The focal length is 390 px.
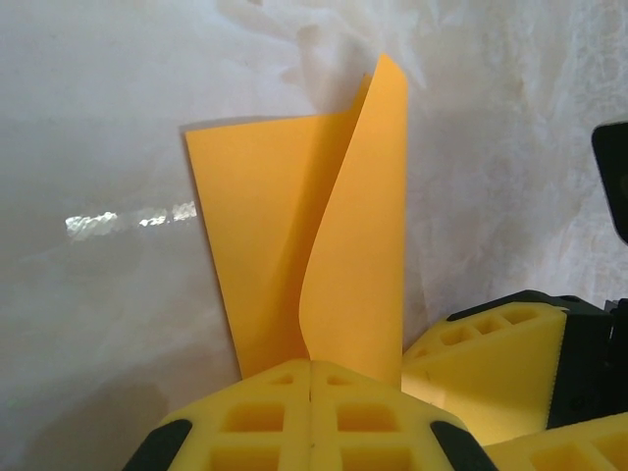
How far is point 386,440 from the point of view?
0.058 metres

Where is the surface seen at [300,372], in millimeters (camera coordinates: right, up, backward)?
(-1, -29, -82)

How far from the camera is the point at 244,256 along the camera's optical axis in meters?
0.092

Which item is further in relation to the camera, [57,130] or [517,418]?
[517,418]

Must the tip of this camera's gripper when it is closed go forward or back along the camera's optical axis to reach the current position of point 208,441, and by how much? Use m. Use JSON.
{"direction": "back", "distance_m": 0.036}

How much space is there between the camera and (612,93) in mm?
293

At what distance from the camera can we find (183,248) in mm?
85

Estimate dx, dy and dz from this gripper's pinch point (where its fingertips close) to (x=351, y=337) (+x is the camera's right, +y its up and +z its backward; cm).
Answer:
(1.1, 0.8, -1.1)

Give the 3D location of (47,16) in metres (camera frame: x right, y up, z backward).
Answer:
(-0.045, 0.038, -0.066)

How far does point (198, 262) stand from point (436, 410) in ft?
0.186

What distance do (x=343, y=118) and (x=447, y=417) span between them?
0.080 metres

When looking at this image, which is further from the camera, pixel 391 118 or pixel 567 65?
pixel 567 65

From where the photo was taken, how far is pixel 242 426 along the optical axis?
71mm

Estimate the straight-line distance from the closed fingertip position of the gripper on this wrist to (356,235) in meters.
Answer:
0.039

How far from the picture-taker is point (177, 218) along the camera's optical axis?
0.273 feet

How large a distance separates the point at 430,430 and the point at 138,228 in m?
0.065

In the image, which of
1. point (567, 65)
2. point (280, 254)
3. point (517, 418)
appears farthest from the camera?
point (567, 65)

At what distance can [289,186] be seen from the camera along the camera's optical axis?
0.099 m

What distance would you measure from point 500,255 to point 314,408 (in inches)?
6.04

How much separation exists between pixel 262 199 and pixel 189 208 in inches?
0.70

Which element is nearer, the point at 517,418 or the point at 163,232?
the point at 163,232

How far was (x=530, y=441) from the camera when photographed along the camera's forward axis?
70 mm

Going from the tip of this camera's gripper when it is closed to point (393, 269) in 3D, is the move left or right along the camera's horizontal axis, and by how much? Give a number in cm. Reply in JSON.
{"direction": "right", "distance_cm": 2.5}

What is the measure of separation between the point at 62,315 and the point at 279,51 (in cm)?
7.7

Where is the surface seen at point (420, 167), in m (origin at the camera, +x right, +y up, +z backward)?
(0.041, 0.026, -0.139)

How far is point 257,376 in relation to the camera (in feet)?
0.264

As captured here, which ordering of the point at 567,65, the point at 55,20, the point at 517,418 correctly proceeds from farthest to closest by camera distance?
the point at 567,65
the point at 517,418
the point at 55,20
